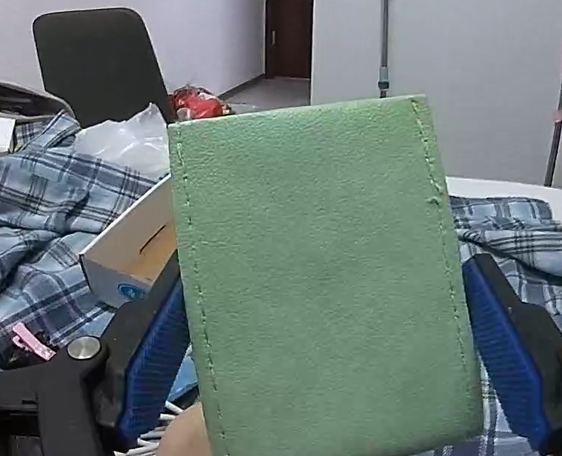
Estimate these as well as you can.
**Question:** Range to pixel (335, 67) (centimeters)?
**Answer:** Approximately 142.8cm

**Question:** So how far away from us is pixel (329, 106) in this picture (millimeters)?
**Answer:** Approximately 114mm

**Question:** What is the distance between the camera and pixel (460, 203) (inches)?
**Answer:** Approximately 18.4in

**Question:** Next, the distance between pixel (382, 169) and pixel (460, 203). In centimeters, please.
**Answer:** Approximately 39.5cm

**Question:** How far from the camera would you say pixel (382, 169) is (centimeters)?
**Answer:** Approximately 11.1cm

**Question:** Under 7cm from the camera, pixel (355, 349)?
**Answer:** No

